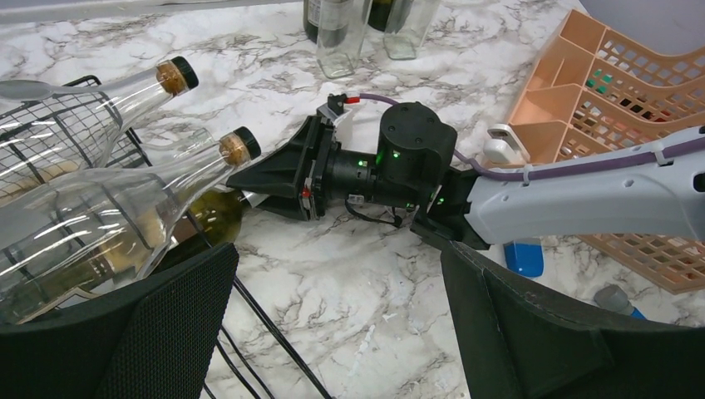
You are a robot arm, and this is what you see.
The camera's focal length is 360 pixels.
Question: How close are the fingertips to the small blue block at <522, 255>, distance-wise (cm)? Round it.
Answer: That's about 38 cm.

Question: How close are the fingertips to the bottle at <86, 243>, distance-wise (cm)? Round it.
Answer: That's about 20 cm.

